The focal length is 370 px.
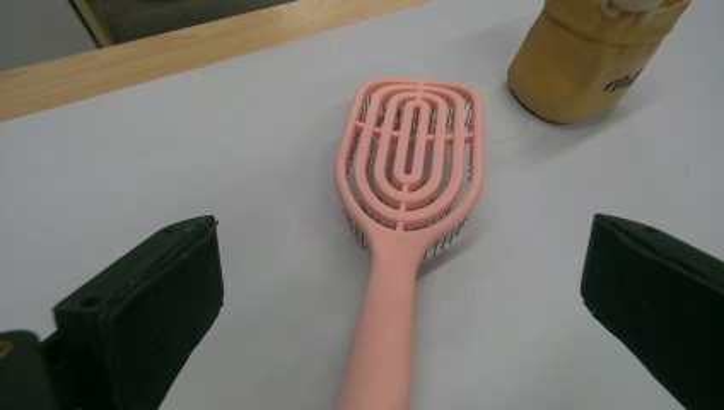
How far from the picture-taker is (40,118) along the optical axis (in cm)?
24.0

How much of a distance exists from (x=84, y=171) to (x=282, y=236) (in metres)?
0.129

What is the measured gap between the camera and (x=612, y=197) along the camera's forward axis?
0.725 feet

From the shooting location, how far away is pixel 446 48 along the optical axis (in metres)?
0.303

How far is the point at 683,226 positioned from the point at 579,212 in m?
0.059

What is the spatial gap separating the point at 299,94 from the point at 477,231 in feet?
0.506

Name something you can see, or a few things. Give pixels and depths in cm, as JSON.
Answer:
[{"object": "pink vented hairbrush", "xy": [414, 154], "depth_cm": 19.2}, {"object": "tan pouch", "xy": [589, 58], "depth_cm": 21.7}]

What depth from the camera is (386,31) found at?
314mm

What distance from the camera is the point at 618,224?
0.080 m

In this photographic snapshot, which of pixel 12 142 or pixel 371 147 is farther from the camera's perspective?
pixel 12 142

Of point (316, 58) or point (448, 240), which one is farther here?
point (316, 58)

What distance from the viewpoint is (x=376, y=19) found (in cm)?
32.4

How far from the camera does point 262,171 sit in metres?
0.222

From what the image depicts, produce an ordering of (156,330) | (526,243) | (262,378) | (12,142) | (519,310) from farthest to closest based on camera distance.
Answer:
1. (12,142)
2. (526,243)
3. (519,310)
4. (262,378)
5. (156,330)

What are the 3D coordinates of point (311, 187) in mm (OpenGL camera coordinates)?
(-30, 11, -217)

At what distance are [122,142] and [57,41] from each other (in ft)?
3.816

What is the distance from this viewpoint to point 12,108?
0.272 m

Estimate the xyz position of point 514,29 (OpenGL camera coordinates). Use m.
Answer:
(0.134, 0.154, -0.324)
